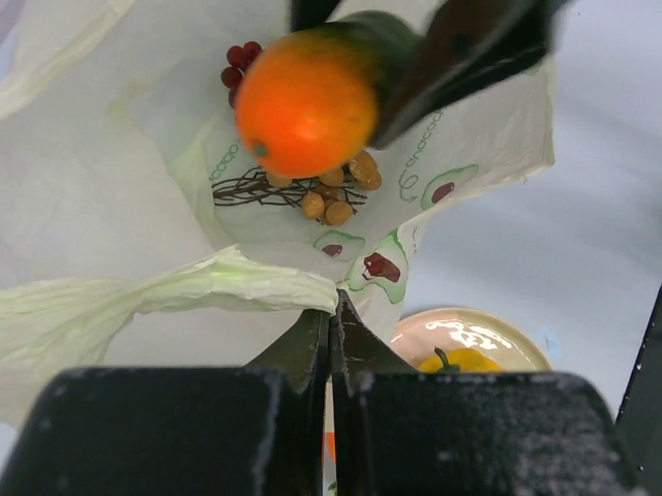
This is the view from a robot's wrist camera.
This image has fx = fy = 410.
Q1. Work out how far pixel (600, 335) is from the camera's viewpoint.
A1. 15.2 inches.

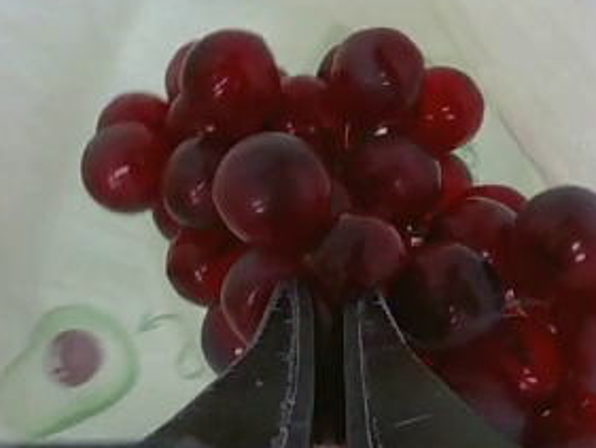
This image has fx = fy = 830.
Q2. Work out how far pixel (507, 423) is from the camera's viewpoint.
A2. 5.6 inches.

